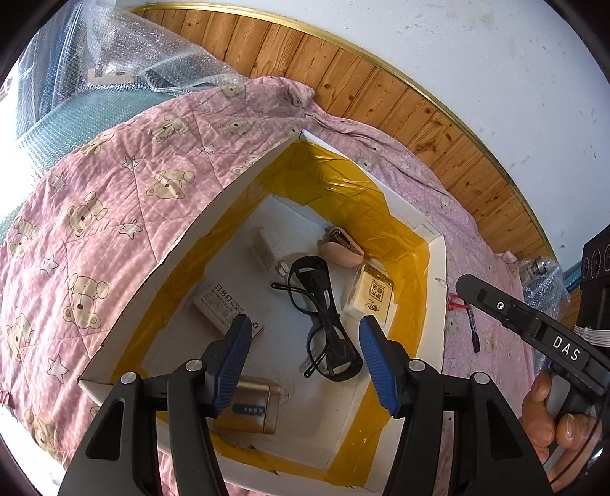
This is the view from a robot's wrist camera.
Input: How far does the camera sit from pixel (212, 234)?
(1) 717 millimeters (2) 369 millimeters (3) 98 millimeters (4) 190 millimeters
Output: 4
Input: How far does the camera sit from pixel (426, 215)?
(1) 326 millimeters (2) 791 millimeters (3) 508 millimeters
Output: 3
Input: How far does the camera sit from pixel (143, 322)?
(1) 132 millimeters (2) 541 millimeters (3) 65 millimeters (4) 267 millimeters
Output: 1
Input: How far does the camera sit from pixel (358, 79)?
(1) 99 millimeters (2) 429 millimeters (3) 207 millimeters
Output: 2
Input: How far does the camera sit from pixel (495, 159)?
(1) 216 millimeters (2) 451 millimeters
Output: 2
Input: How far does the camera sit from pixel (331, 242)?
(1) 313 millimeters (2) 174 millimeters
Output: 1
